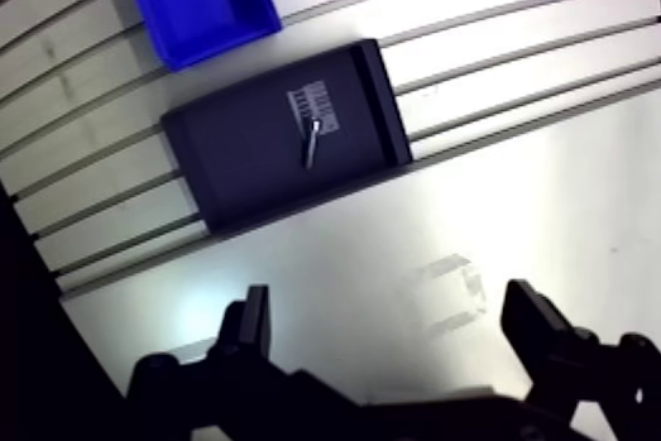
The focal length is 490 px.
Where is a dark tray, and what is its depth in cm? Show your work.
Location: (234, 132)
Opposite edges: (186, 177), (393, 100)
Apparent span = sqrt((393 - 186)^2 + (177 - 100)^2) = 221 px
Actual span: about 20.8 cm
Distance from the camera = focal length * actual span / apparent span = 490 * 20.8 / 221 = 46.1 cm
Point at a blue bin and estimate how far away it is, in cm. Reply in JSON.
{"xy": [199, 24], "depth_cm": 41.4}
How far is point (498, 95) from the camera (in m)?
0.458
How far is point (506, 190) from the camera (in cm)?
48.8
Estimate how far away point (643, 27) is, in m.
0.430
